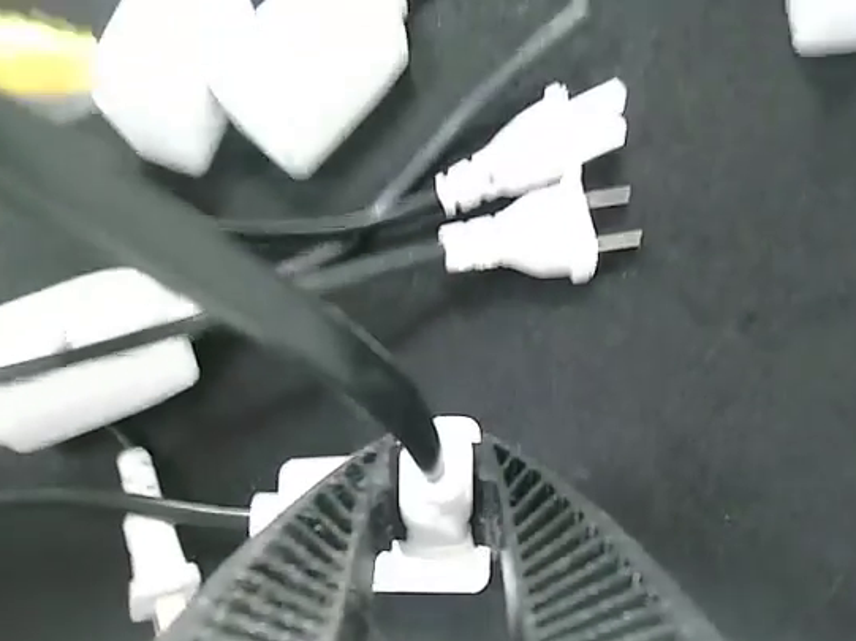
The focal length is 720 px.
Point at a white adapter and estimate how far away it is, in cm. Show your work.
Pixel: (301, 70)
Endpoints: (212, 89), (388, 89)
Size in pixels = 388 - 212 = 176 px
Real size: about 4.4 cm
Distance from the camera = focal length * real size / size in pixels = 720 * 4.4 / 176 = 18.0 cm
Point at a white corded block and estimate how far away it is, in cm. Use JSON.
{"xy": [829, 27], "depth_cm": 19.0}
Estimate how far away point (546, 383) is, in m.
0.18
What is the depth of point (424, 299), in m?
0.19
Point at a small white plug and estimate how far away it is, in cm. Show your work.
Pixel: (562, 130)
Endpoints: (437, 196), (625, 94)
Size in pixels = sqrt((625 - 437)^2 + (196 - 94)^2) = 214 px
Real size: about 5.8 cm
Distance from the camera = focal length * real size / size in pixels = 720 * 5.8 / 214 = 19.5 cm
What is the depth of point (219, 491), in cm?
18.1
